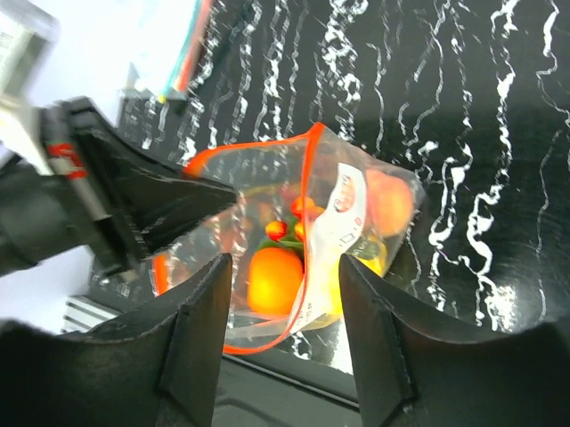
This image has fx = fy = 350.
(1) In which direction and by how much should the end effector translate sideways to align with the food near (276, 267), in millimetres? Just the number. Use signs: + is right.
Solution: -10
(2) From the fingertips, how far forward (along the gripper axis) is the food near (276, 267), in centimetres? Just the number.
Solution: 11.2
